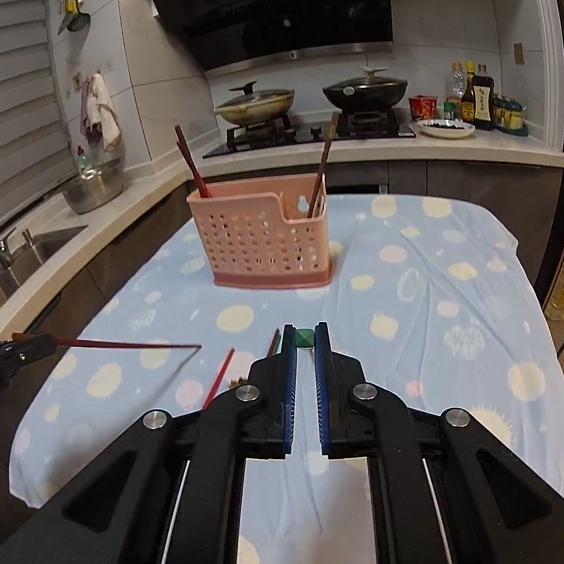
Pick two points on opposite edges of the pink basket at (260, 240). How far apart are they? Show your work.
True span: about 15.9 cm
Edges: (254, 178), (264, 288)
Apparent span = sqrt((264 - 254)^2 + (288 - 178)^2) = 110 px
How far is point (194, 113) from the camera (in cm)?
119.7
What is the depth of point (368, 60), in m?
1.108
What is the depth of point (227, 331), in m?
0.371
